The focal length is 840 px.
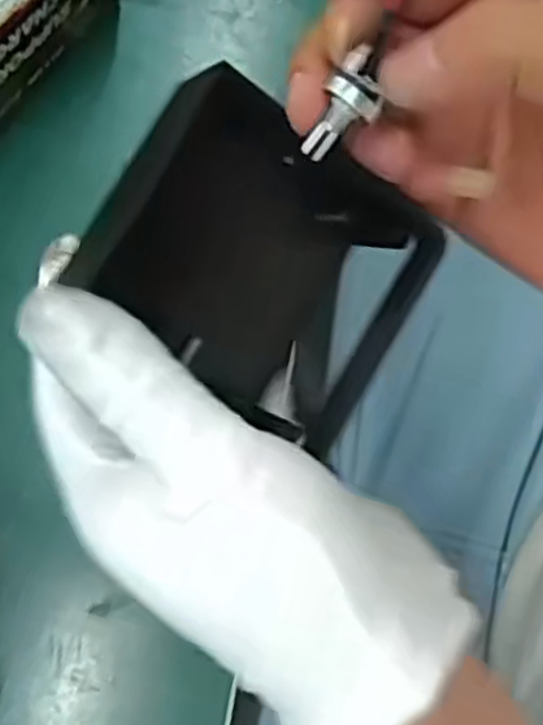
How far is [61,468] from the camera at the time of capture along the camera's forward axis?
9.76 inches

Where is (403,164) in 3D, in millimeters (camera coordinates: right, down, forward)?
(36, -54, 229)

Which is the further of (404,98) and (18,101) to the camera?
(18,101)

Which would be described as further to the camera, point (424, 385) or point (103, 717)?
point (424, 385)

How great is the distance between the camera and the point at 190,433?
20.4 cm

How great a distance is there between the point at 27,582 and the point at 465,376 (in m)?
0.250

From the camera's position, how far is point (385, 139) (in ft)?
0.750

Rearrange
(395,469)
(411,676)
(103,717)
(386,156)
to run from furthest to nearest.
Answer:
(395,469)
(103,717)
(386,156)
(411,676)

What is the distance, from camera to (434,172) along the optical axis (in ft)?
0.796

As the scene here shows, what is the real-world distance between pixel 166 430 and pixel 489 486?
27.7cm

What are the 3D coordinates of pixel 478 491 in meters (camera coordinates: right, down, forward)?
(0.106, 0.066, 0.440)

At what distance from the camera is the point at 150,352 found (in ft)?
0.677

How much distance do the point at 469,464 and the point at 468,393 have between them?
3.7 centimetres

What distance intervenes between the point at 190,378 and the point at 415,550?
0.278ft

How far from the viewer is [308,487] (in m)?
0.213

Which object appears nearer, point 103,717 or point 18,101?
point 103,717

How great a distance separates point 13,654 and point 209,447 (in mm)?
146

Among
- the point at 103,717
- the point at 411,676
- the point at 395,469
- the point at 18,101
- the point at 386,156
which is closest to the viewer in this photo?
the point at 411,676

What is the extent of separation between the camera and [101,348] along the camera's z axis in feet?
0.649

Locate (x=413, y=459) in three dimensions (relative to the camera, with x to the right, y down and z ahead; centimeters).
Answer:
(7.5, 5.0, 45.0)

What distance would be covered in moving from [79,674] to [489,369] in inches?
10.12

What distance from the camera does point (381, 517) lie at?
24.5 centimetres

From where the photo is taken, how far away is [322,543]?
201mm
